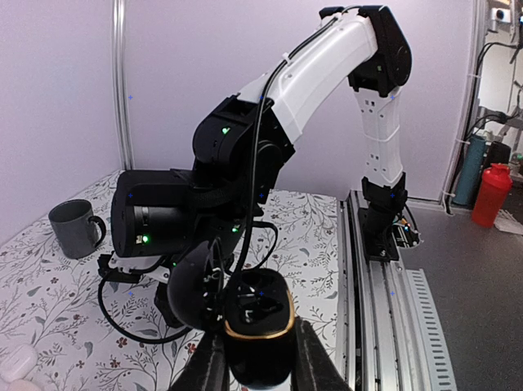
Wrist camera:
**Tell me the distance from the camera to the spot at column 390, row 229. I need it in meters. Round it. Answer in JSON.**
{"value_m": 0.55}

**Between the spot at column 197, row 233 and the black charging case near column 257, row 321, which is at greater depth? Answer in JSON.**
{"value": "spot at column 197, row 233"}

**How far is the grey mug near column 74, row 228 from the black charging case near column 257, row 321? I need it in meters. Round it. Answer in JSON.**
{"value_m": 0.47}

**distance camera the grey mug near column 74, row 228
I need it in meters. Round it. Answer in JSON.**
{"value_m": 0.42}

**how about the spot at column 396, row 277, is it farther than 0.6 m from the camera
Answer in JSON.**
{"value": false}

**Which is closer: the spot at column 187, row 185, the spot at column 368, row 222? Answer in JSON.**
{"value": "spot at column 187, row 185"}

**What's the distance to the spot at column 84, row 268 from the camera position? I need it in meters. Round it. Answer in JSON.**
{"value_m": 0.42}

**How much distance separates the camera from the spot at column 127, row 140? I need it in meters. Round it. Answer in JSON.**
{"value_m": 0.86}

